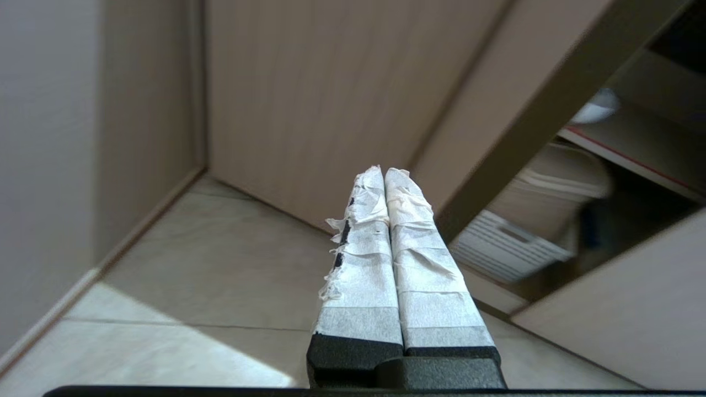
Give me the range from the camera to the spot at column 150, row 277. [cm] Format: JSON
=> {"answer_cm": 76}
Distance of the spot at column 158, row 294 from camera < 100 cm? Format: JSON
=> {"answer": true}
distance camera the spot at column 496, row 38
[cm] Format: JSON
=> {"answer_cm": 46}
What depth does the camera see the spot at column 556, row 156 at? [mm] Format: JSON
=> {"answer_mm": 738}
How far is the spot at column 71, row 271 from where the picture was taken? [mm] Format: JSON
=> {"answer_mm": 651}
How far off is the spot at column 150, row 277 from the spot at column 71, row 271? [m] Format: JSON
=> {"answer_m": 0.14}
